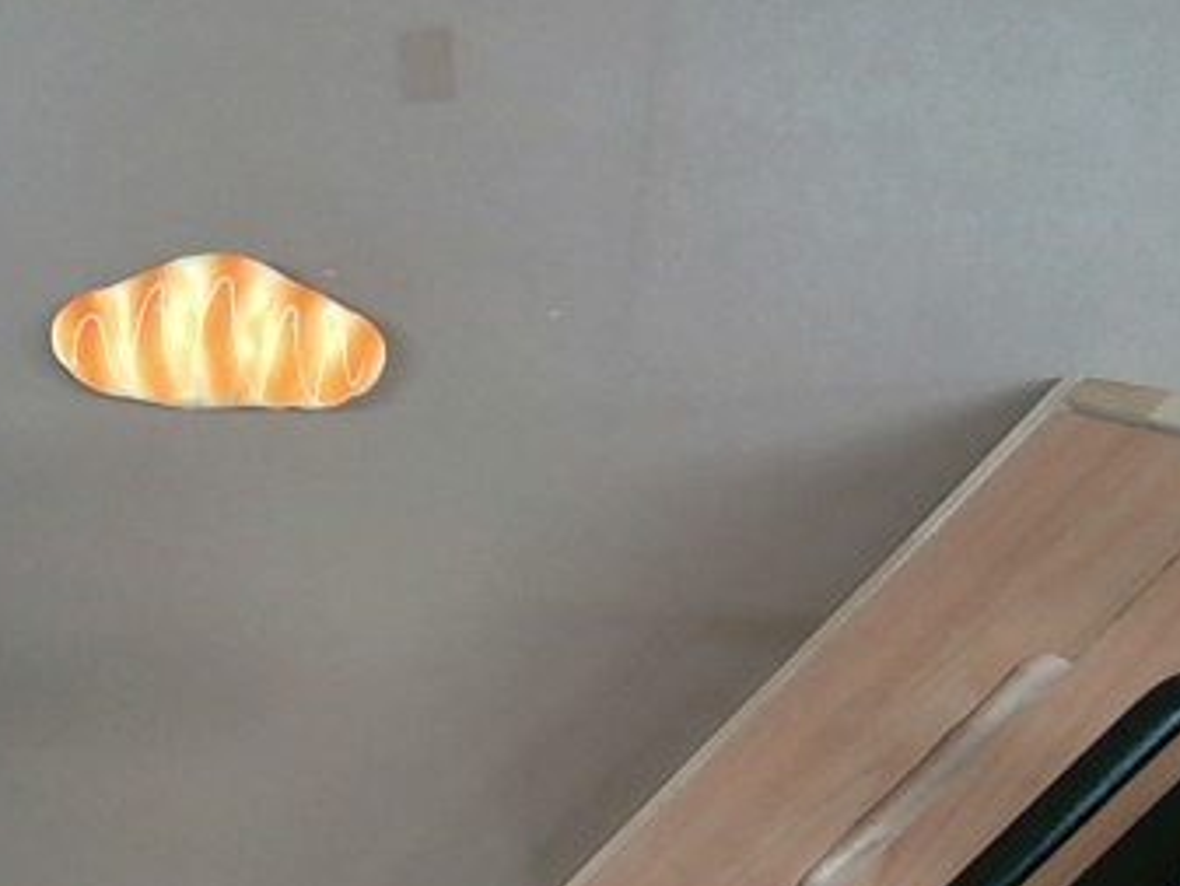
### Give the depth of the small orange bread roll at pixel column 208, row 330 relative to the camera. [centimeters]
57 centimeters or so.

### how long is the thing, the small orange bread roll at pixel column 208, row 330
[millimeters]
It measures roughly 137 millimeters.

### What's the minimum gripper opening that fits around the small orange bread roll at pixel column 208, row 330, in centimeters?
Close to 6 centimeters.

